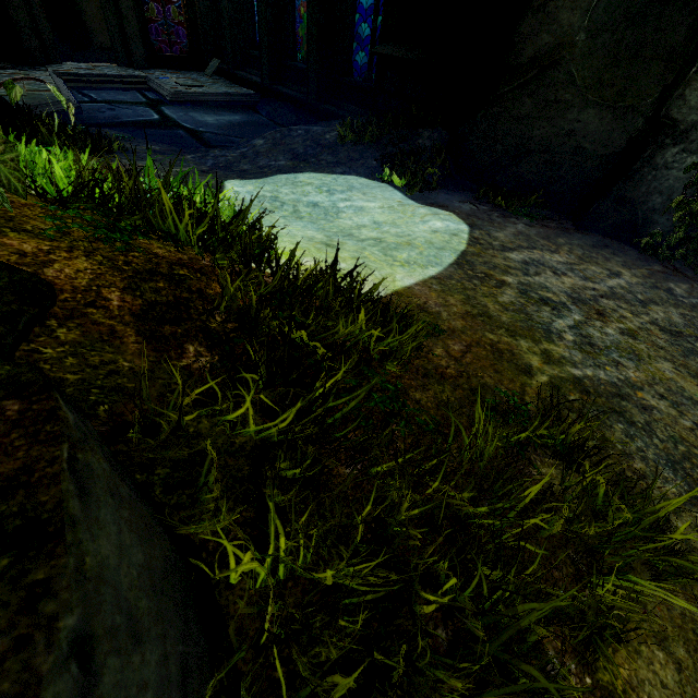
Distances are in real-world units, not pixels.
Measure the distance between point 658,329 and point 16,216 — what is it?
5.35 m

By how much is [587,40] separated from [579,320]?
13.2ft

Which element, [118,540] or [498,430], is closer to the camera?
[118,540]

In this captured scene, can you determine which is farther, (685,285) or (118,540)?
(685,285)

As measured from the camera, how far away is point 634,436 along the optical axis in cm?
230

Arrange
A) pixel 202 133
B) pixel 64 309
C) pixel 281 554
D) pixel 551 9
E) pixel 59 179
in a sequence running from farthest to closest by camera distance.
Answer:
1. pixel 202 133
2. pixel 551 9
3. pixel 59 179
4. pixel 64 309
5. pixel 281 554

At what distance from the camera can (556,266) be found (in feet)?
15.2

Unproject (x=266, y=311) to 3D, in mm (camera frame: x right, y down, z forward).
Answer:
(-396, -181, 1677)

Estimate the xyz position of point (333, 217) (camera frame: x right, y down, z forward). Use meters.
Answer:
(-0.24, -2.01, 5.34)

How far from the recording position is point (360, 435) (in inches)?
58.7

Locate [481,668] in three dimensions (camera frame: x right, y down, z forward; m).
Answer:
(0.44, 1.06, 1.16)

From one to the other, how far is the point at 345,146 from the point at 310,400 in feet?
25.4

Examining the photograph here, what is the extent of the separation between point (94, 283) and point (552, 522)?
7.55 feet

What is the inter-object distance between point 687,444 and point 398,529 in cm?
236

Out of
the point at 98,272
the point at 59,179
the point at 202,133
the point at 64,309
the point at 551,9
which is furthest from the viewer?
the point at 202,133

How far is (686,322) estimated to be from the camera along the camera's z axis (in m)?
4.00

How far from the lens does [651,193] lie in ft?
16.3

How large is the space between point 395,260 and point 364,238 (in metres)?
0.75

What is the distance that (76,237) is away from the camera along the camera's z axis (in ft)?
5.77

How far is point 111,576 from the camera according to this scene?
0.62 meters

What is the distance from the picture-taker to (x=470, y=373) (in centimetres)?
239

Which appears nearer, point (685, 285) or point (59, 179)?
point (59, 179)

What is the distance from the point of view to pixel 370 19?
24.1 metres
